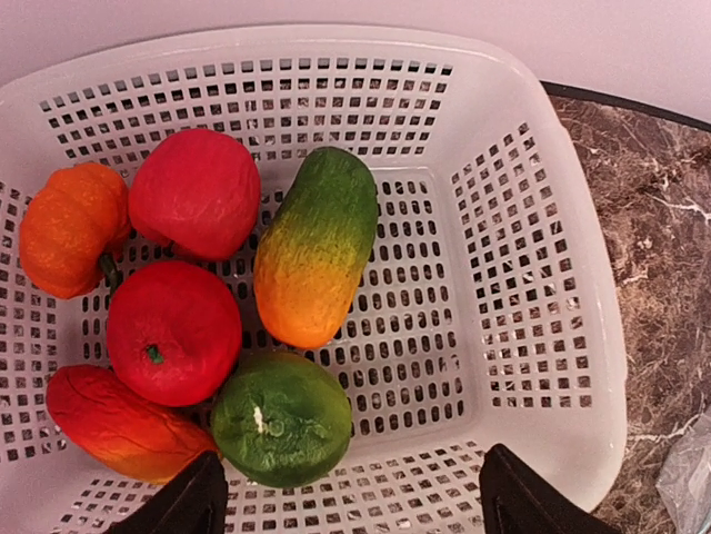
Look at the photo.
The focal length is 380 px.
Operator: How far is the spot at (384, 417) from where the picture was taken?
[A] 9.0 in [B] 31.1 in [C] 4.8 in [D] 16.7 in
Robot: [A] 9.0 in
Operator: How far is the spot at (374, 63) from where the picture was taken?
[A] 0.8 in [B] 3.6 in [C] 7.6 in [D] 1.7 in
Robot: [C] 7.6 in
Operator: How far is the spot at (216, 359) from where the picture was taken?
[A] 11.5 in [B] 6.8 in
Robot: [B] 6.8 in
